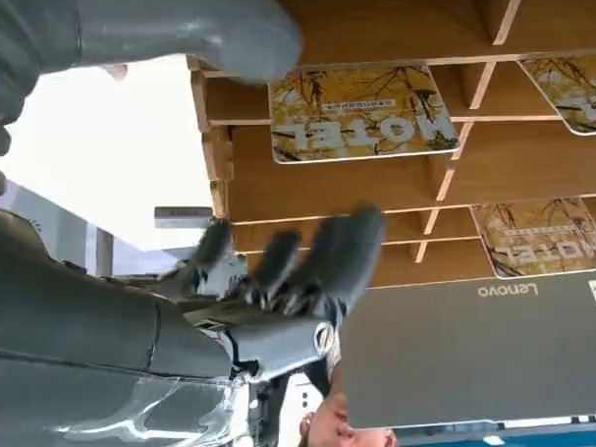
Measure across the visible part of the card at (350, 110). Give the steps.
Real span ≈ 5.4 cm
Opposite edges: (270, 115), (445, 106)
Span in pixels = sqrt((445 - 270)^2 + (115 - 106)^2) = 175 px
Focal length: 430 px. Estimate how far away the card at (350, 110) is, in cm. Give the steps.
Depth = focal length * real span / span in pixels = 430 * 5.4 / 175 = 13.3 cm
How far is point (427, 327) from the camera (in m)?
0.42
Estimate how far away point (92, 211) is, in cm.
48.3
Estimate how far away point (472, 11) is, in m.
0.15
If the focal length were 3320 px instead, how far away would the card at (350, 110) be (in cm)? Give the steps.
Depth = focal length * real span / span in pixels = 3320 * 5.4 / 175 = 102.4 cm
